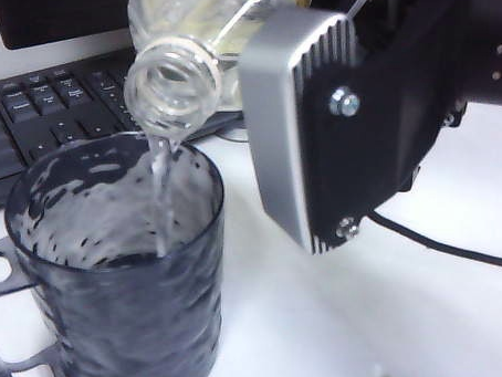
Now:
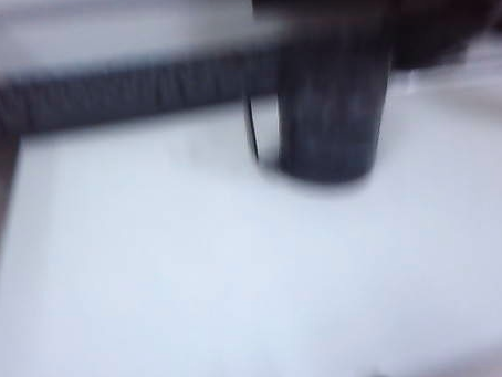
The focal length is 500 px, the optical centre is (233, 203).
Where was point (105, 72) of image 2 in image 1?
out of view
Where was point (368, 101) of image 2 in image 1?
[192, 297]
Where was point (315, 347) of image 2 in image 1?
out of view
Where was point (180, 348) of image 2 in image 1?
out of view
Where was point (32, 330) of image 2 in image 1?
out of view
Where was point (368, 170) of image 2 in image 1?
[211, 362]
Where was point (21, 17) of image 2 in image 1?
out of view
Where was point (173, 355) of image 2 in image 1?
out of view
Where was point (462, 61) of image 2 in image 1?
hidden
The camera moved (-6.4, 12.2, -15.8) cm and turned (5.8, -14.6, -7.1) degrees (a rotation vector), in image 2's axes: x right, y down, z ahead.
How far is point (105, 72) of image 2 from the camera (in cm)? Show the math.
Same point in image 1: out of view, so can't triangulate
Depth by eye ≈ 52.7 cm
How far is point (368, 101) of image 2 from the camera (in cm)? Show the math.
Same point in image 1: (192, 297)
Lens distortion: small
Without the rotation = (192, 297) rotated by (-5.8, 14.6, 7.1) degrees = (306, 354)
Disparity in y = 354 - 101 = 253 px
Pixels from centre = 354 - 203 = 151 px
Depth = (focal length * move down - pixels from centre * move ahead) / disparity = (500 * 12.2 - 151 * (-15.8)) / 253 = (6100 - (-2385.8)) / 253 = 8485.8 / 253 = 33.5 cm
